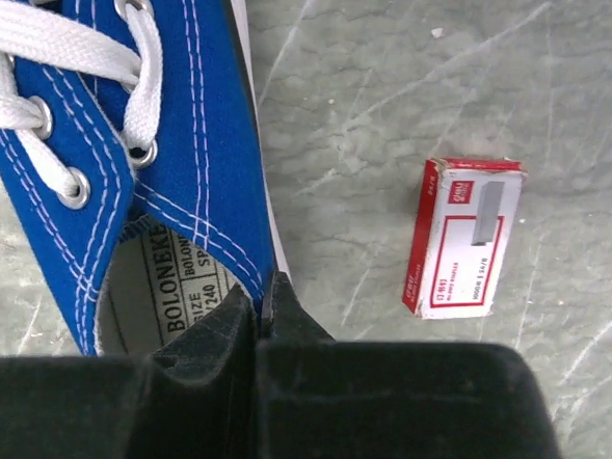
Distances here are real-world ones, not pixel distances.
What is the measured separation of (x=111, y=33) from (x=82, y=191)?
0.130 feet

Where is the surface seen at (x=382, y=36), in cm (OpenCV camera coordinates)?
(2.9, -7.3, 17.2)

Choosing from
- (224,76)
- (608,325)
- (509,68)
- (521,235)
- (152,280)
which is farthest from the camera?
(608,325)

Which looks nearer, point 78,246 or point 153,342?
point 78,246

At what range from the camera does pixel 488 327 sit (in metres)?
0.234

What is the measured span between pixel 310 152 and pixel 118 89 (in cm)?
9.0

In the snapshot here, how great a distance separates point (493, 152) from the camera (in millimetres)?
199

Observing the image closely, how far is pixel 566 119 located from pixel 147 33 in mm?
178

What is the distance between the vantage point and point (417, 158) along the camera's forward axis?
0.193 m

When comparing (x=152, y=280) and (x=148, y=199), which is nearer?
(x=148, y=199)

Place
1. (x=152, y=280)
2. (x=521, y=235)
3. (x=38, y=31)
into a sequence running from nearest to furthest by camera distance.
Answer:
(x=38, y=31) → (x=152, y=280) → (x=521, y=235)

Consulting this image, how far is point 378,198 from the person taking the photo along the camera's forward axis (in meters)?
0.196

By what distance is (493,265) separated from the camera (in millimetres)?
201

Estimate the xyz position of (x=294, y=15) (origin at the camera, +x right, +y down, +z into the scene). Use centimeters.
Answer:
(-0.4, -7.8, 16.3)

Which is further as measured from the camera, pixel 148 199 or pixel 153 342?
pixel 153 342

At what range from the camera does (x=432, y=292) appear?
20.0 cm

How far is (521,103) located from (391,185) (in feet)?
0.210

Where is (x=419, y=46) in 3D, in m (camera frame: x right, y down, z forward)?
(0.044, -0.071, 0.176)

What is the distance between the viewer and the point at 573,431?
0.276m

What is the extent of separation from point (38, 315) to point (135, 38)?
0.136 meters

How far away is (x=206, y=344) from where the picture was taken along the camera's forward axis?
0.086 metres

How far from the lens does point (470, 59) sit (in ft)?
0.597

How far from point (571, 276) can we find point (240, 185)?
0.634 ft
